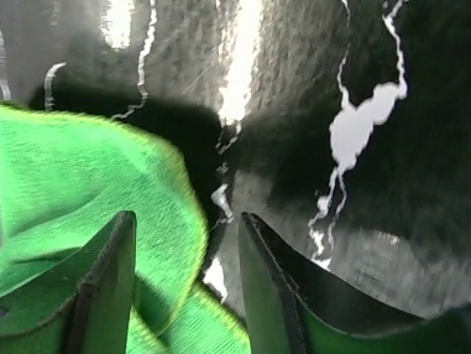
> The distance from the gripper fingertips to the green microfibre towel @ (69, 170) is what? Round it.
Approx. 2 inches.
